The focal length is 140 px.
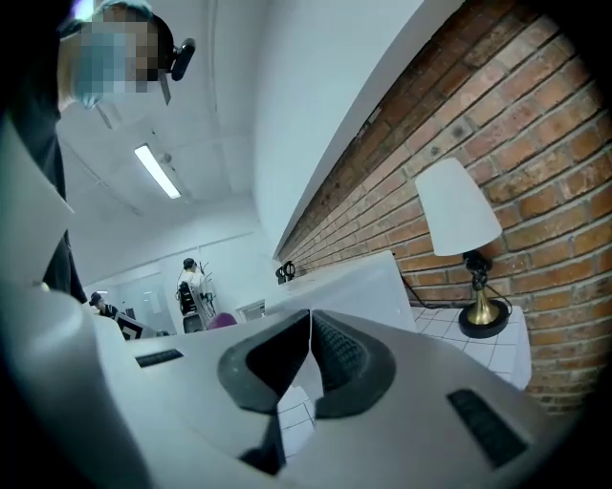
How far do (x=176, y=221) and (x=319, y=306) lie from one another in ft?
12.15

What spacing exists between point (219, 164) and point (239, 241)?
153.5 cm

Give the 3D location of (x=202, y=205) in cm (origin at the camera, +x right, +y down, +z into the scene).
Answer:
(-238.9, -76.1, 276.2)

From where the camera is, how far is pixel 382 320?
263 millimetres

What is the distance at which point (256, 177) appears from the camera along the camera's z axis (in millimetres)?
2126

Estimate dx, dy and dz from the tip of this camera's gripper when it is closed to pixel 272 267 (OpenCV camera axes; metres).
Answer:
(-0.768, 0.536, 2.832)

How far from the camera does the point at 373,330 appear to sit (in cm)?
7.1

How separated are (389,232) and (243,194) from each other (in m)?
3.40

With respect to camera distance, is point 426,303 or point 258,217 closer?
point 426,303

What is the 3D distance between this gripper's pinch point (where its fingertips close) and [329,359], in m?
0.04

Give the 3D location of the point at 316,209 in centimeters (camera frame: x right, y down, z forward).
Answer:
(4.9, -21.5, 101.4)

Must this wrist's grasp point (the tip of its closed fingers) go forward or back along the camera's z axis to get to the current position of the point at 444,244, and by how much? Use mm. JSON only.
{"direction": "forward", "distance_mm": 121}

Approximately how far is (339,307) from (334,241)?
683 mm

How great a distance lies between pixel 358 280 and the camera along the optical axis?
0.27m

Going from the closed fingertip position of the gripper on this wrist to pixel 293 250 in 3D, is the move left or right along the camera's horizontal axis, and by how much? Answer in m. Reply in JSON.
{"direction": "left", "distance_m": 0.200}

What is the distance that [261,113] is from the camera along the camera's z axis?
3.694 ft

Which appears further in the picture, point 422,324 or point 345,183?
point 345,183

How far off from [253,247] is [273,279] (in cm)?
77.5

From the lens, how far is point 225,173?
2.27 metres

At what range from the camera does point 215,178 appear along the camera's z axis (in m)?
2.27

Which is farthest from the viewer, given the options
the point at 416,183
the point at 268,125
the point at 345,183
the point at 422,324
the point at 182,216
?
the point at 182,216

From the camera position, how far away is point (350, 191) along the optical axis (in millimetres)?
658

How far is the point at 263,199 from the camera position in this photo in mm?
2011

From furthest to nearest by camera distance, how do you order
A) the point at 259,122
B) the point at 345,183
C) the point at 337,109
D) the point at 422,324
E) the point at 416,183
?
1. the point at 259,122
2. the point at 345,183
3. the point at 337,109
4. the point at 422,324
5. the point at 416,183

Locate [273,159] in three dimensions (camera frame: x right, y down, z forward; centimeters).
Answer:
(-30.1, -69.4, 112.8)

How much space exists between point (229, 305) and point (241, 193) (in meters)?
2.43

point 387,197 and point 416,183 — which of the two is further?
point 387,197
